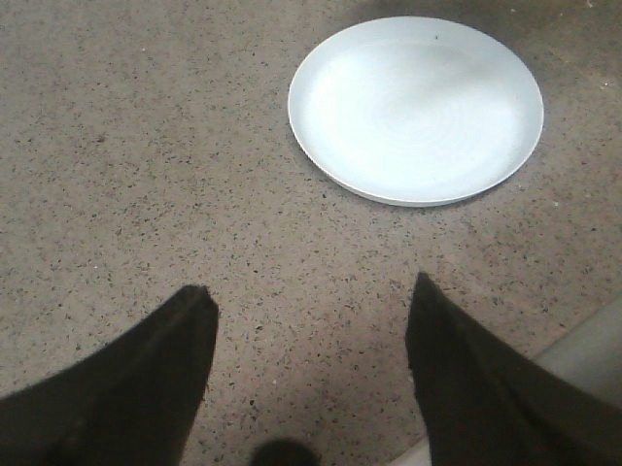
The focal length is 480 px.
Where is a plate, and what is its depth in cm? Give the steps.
Pixel: (415, 111)
Edge pixels: (289, 111), (542, 111)
Apparent span = 542 - 289 = 253 px
True span ~ 18.1 cm
Distance = focal length * true span / apparent span = 480 * 18.1 / 253 = 34.3 cm
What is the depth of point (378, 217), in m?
0.32
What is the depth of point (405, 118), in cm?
36.2
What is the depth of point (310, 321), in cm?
28.7
